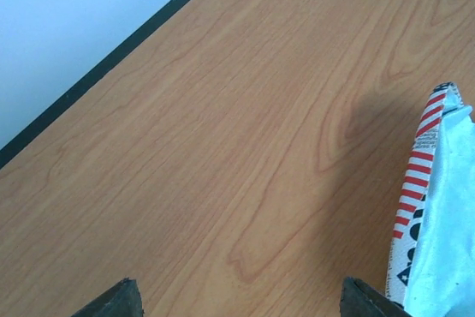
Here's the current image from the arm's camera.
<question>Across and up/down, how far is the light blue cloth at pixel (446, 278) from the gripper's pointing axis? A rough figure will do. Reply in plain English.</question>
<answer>Move 12 centimeters right and 6 centimeters down.</answer>
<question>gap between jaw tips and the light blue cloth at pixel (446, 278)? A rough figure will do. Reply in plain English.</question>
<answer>Estimated at 16 centimeters.</answer>
